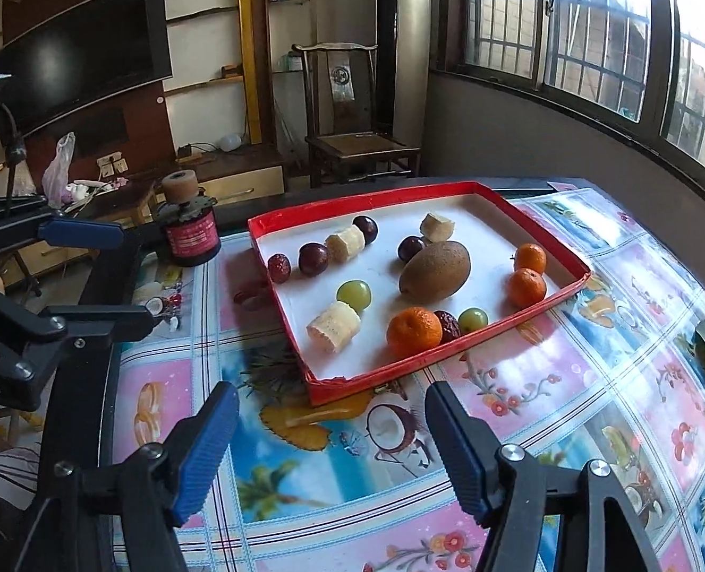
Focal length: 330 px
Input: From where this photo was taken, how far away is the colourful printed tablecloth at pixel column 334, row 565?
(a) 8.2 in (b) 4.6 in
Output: (b) 4.6 in
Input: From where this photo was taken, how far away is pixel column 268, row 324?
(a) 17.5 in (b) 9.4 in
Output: (b) 9.4 in
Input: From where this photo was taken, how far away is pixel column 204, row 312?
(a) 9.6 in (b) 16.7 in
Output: (a) 9.6 in
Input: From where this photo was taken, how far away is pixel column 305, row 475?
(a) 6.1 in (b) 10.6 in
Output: (a) 6.1 in
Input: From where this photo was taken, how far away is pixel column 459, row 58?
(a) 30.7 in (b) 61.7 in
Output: (b) 61.7 in
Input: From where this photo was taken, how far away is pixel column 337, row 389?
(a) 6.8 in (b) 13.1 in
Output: (a) 6.8 in
